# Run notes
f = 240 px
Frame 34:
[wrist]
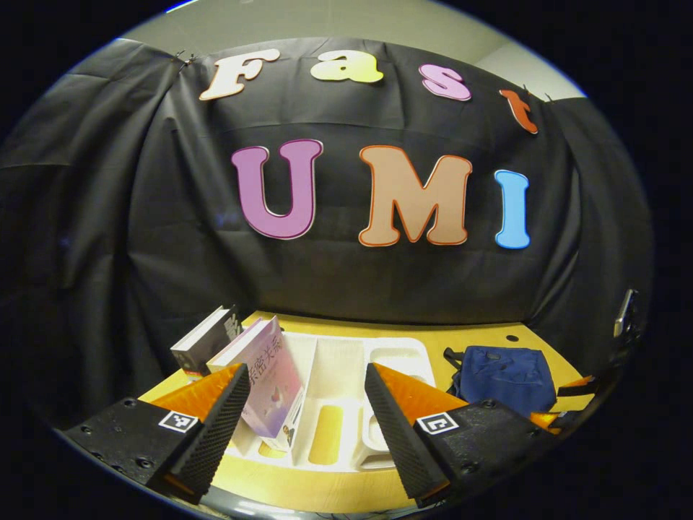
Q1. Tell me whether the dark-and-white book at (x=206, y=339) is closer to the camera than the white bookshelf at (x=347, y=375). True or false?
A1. True.

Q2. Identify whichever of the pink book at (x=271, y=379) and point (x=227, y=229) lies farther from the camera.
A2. Point (x=227, y=229).

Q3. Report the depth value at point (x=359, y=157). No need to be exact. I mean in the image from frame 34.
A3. 21 in.

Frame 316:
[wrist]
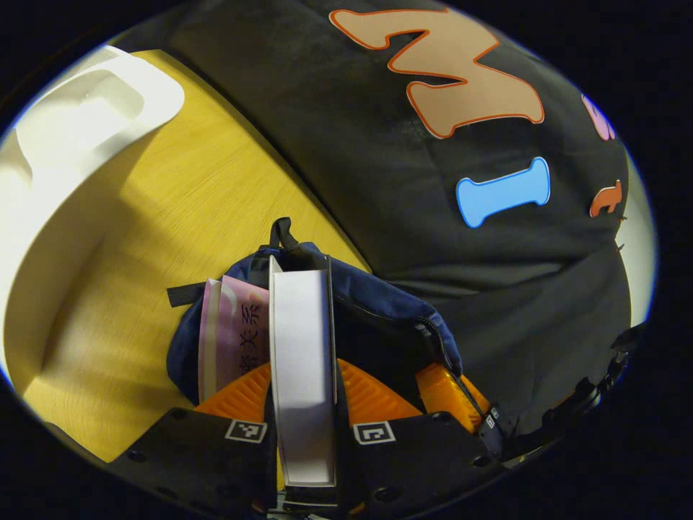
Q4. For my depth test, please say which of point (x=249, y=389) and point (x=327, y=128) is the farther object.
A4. Point (x=327, y=128).

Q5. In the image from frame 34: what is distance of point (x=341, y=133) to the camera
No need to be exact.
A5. 20 in.

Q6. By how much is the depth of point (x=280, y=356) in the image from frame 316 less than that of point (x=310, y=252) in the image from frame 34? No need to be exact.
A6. 22 in.

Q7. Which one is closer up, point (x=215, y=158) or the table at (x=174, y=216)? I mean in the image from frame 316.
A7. The table at (x=174, y=216).

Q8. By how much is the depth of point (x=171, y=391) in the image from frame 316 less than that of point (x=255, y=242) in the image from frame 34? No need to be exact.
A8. 20 in.

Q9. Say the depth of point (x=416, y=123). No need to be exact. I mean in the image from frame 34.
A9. 20 in.

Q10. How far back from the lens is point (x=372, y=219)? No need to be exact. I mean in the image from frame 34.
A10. 24 in.

